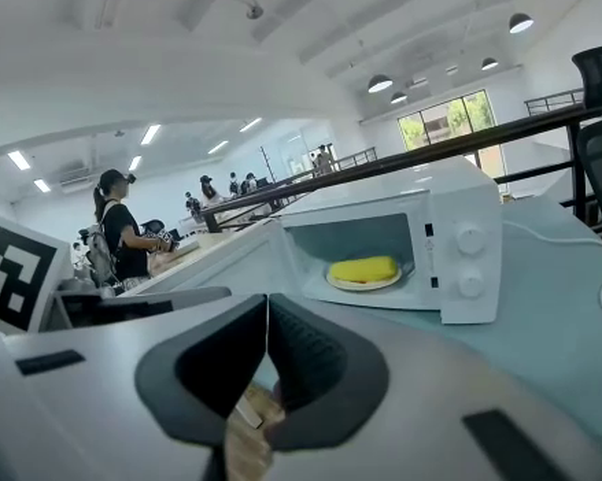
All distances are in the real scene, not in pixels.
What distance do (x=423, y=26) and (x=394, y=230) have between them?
18.281 ft

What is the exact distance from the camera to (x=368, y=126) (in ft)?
17.471

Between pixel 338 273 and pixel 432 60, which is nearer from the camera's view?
pixel 338 273

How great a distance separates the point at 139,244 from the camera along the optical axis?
1.064 meters

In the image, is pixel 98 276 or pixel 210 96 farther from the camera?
pixel 210 96

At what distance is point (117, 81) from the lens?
1241 mm

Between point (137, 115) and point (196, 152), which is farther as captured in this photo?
point (196, 152)

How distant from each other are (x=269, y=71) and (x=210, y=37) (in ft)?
4.200

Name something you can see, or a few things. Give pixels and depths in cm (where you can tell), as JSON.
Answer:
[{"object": "control panel", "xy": [466, 262]}, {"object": "white plate", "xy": [365, 287], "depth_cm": 46.4}]

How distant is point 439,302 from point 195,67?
3.315 metres

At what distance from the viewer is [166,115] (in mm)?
1774

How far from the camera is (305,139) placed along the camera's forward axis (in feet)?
15.533

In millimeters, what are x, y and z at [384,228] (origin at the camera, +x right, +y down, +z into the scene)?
(241, -30, 592)

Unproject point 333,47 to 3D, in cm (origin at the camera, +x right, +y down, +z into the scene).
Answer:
(86.8, -399.1, 321.7)

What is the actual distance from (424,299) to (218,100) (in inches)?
123.21

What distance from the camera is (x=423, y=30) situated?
9.387 feet

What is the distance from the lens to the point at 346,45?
3234mm

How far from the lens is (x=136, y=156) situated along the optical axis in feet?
11.715
